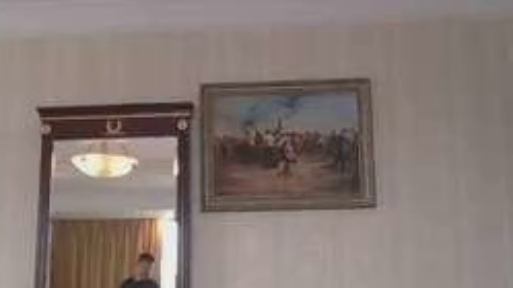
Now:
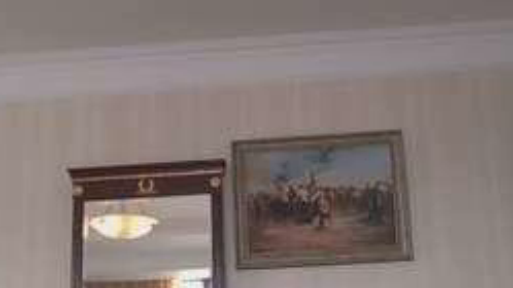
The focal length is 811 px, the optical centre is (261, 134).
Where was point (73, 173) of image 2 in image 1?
[42, 112]
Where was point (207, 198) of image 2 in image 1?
[173, 140]
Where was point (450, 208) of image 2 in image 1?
[414, 157]
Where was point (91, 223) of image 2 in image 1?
[69, 161]
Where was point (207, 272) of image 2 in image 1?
[172, 213]
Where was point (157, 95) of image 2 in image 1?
[128, 36]
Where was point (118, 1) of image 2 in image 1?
out of view
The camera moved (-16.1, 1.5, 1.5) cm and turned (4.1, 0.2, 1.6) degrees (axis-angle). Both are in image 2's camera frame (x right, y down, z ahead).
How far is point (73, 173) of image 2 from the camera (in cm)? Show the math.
Same point in image 1: (42, 112)
Lens distortion: small
With the camera's turn undone = (42, 112) rotated by (-4.1, -0.2, -1.6) degrees = (39, 176)
Disparity in x = 39 - 73 = -34 px
Pixels from centre = 39 - 261 = -222 px
Depth = (focal length × move right - pixels from centre × move ahead) / disparity = (811 × (-16.1) - (-222) × 1.5) / (-34) = (-13057.1 - (-333)) / (-34) = -12724.1 / (-34) = 374.2 cm
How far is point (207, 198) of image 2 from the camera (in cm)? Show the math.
Same point in image 1: (173, 140)
Lens distortion: small
With the camera's turn undone = (173, 140) rotated by (-4.1, -0.2, -1.6) degrees = (171, 201)
Disparity in x = 171 - 207 = -36 px
Pixels from centre = 171 - 261 = -90 px
Depth = (focal length × move right - pixels from centre × move ahead) / disparity = (811 × (-16.1) - (-90) × 1.5) / (-36) = (-13057.1 - (-135)) / (-36) = -12922.1 / (-36) = 358.9 cm
